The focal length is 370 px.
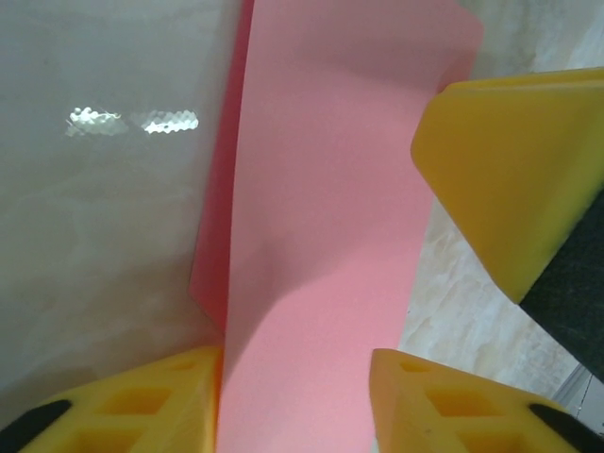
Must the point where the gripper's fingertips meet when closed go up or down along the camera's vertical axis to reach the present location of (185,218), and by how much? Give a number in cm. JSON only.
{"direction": "up", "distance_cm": 3.7}

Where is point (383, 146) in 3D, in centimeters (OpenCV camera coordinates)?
(2.8, -2.6, 11.8)

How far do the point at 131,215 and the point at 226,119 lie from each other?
0.029m

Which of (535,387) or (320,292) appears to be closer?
(320,292)

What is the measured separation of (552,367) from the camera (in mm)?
401

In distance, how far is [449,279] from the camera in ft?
0.581

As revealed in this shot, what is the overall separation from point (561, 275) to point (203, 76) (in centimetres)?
7.4

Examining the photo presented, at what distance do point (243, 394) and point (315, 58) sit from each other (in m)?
0.097

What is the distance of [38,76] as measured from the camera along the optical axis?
2.36 inches

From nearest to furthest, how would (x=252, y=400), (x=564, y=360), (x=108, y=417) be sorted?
(x=108, y=417)
(x=252, y=400)
(x=564, y=360)

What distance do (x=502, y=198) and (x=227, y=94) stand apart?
2.33 inches

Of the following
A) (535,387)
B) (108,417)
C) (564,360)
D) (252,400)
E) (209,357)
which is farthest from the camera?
(564,360)

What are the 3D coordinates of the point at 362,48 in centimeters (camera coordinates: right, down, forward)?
(1.8, -5.0, 10.1)

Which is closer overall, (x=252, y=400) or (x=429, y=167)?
(x=429, y=167)

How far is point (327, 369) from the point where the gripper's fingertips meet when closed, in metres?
0.046

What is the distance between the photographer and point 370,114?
0.111 metres

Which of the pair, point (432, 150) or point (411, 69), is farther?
point (411, 69)

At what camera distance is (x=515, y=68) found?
0.158 m

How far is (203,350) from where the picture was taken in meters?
0.086

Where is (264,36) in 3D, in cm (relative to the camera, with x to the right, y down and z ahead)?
(-0.7, -4.3, 8.2)

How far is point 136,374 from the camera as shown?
0.243 ft

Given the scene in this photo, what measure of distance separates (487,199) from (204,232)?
6.1 centimetres

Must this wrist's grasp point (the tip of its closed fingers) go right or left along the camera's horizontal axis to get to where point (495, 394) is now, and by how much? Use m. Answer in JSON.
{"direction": "right", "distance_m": 0.035}

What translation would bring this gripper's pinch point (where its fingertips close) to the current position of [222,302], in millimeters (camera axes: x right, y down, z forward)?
(-20, -15, 3)

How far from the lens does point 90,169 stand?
2.71 inches

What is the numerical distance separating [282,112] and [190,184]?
0.095 ft

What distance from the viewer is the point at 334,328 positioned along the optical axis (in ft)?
0.427
